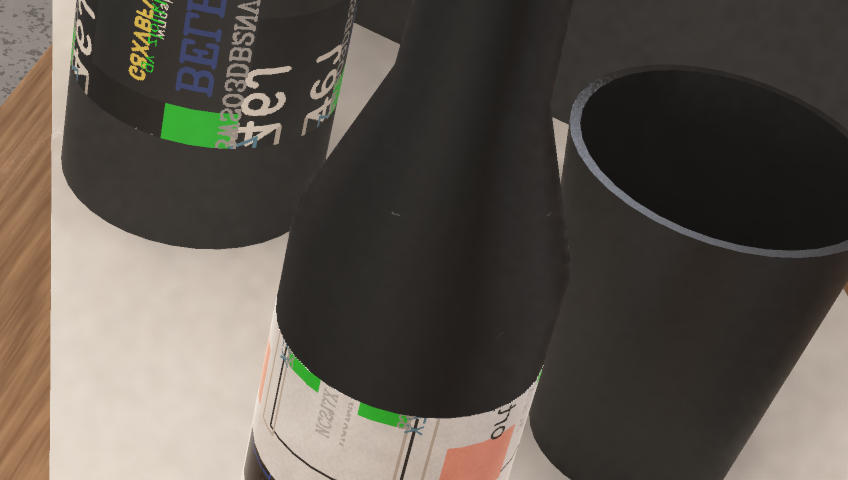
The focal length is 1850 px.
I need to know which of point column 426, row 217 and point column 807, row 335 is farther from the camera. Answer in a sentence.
Checking point column 426, row 217 against point column 807, row 335, the farther from the camera turns out to be point column 807, row 335.
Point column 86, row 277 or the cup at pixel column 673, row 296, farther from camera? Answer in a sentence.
Between the cup at pixel column 673, row 296 and point column 86, row 277, the one that lies farther from the camera is point column 86, row 277.
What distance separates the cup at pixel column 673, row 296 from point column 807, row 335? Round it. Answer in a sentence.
Point column 807, row 335 lies at a distance from the cup at pixel column 673, row 296 of about 5 centimetres.
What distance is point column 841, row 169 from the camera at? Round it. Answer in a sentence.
In this image, the depth of point column 841, row 169 is roughly 53 centimetres.
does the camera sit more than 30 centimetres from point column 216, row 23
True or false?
True.
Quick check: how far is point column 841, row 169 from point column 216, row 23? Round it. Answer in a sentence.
As the crow flies, point column 841, row 169 to point column 216, row 23 is 19 centimetres.
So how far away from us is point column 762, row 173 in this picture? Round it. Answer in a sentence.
The distance between the lens and point column 762, row 173 is 55 centimetres.
